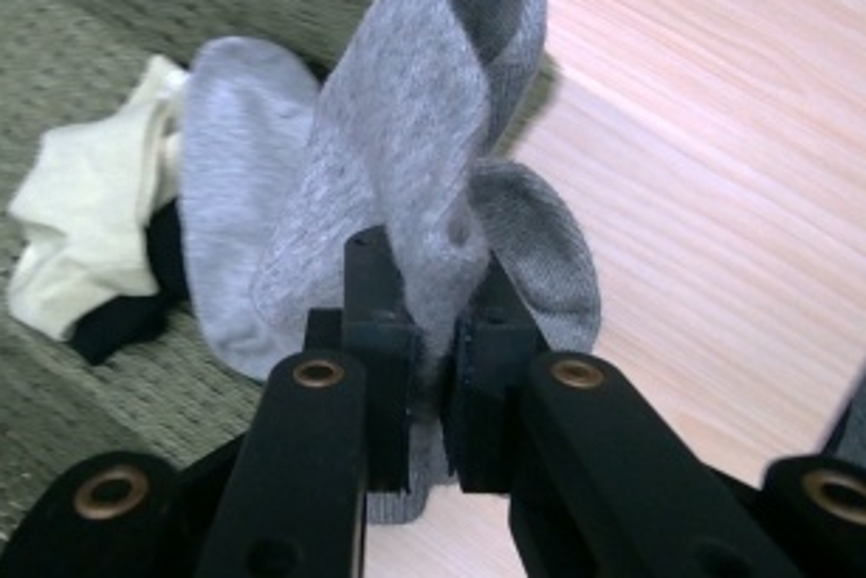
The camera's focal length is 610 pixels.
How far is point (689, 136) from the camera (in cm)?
30.6
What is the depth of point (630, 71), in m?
0.31
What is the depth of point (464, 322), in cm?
8.2
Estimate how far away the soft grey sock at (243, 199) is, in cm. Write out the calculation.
Physical span ≈ 14.9 cm
Opposite edges: (232, 363), (254, 40)
Span in the image = √((254 - 232)² + (363 - 40)²) = 324 px
Distance from the camera = focal length · physical span / span in the image = 610 · 14.9 / 324 = 28.1 cm
